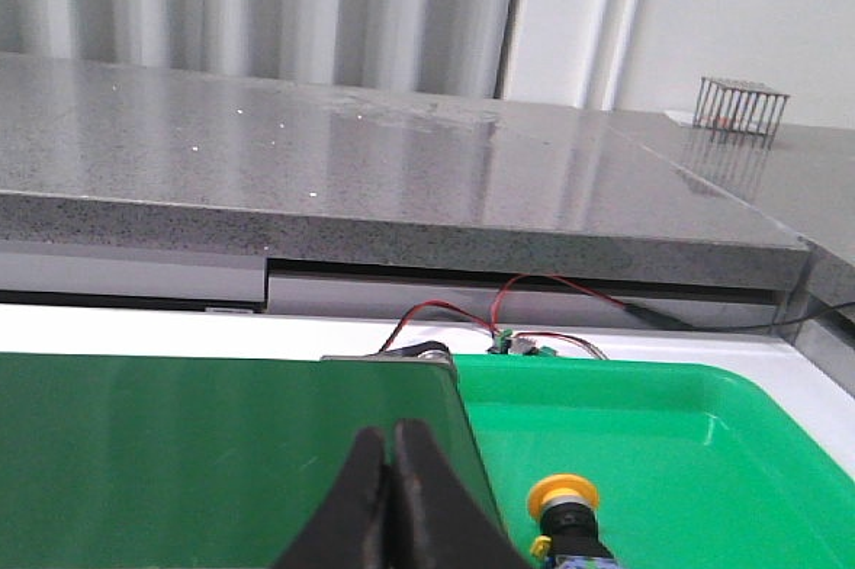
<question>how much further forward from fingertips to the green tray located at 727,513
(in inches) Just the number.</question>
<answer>9.1</answer>
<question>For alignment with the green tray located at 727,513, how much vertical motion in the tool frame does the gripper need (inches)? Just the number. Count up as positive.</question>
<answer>-7.5</answer>
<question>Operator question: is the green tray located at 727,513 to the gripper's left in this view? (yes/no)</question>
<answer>No.</answer>
